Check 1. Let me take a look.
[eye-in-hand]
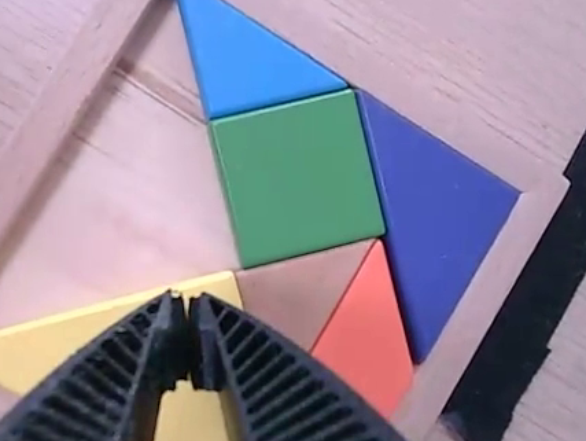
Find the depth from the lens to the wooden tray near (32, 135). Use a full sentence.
The distance from the camera to the wooden tray near (32, 135) comes out to 14.2 cm.
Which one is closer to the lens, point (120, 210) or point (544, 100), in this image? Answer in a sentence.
Of point (120, 210) and point (544, 100), the one in front from the camera's view is point (120, 210).
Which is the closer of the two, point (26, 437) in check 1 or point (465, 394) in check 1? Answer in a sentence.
Point (26, 437) in check 1 and point (465, 394) in check 1 differ in depth, and the closer of them is point (26, 437) in check 1.
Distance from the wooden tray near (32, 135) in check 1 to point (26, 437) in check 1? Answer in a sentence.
distance from point (26, 437) in check 1 to the wooden tray near (32, 135) in check 1 is roughly 8.0 cm
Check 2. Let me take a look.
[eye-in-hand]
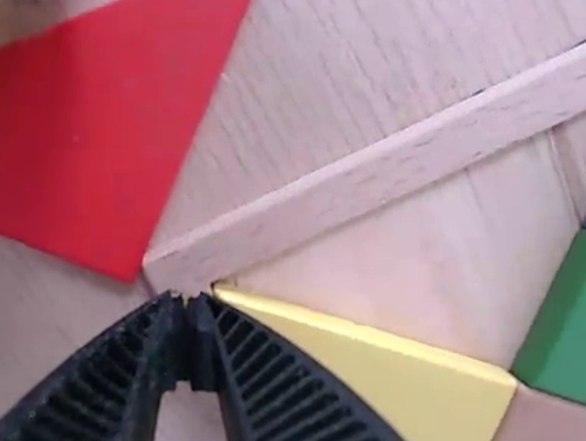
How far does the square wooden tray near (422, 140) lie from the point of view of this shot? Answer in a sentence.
The estimated depth of the square wooden tray near (422, 140) from the camera is 13.1 cm.
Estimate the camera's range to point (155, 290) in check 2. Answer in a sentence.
From the lens, point (155, 290) in check 2 is about 12.7 cm away.
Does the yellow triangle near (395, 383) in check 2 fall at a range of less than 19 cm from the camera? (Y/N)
Y
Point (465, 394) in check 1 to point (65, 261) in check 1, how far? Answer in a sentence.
The estimated distance from point (65, 261) in check 1 to point (465, 394) in check 1 is 10.6 cm.
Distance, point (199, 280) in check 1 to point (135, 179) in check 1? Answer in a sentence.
Between point (199, 280) in check 1 and point (135, 179) in check 1, the distance is 2.9 cm.
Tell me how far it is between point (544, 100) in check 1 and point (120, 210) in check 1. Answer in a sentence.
Measured point to point, point (544, 100) in check 1 and point (120, 210) in check 1 are 11.3 cm apart.
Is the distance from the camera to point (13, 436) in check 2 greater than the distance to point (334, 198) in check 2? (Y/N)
N
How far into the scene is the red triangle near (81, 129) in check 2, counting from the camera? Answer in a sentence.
As far as I can tell, the red triangle near (81, 129) in check 2 is 12.0 cm from the camera.
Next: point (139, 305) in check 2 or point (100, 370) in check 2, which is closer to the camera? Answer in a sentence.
Of point (139, 305) in check 2 and point (100, 370) in check 2, the lower depth value goes to point (100, 370) in check 2.
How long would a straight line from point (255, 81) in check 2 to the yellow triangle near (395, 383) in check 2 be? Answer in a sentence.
The estimated distance from the yellow triangle near (395, 383) in check 2 to point (255, 81) in check 2 is 7.0 cm.
